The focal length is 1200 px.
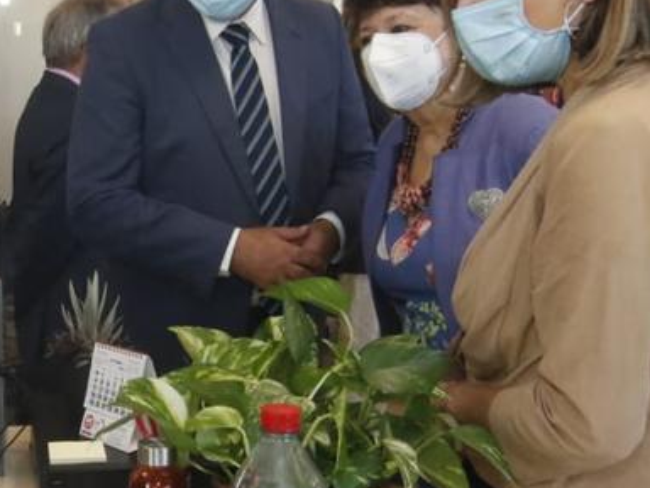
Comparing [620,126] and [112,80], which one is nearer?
[620,126]

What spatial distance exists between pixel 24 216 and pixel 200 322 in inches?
58.5

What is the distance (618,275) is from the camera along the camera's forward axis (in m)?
1.33

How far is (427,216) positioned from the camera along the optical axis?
2003 millimetres

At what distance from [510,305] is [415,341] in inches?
7.9

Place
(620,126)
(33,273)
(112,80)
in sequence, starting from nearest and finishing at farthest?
(620,126)
(112,80)
(33,273)

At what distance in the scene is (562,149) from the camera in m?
1.40

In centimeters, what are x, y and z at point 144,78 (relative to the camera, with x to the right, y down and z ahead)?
(-34, -31, 229)

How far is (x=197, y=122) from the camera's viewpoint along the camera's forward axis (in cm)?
228

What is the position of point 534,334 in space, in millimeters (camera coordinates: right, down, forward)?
(243, 111, 1508)

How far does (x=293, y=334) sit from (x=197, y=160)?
0.98 m

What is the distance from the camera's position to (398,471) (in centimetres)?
125

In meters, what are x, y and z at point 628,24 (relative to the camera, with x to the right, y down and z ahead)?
(0.34, -0.25, 1.49)

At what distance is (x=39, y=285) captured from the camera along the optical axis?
12.0 ft

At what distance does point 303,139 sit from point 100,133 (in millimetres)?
392

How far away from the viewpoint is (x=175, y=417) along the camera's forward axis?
1258 millimetres

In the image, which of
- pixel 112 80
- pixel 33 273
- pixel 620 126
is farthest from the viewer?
pixel 33 273

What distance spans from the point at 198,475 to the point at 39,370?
0.35 m

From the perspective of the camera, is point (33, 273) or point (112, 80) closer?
point (112, 80)

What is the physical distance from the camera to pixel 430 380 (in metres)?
1.31

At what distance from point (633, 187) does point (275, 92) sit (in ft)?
3.72

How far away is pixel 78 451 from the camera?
1613mm
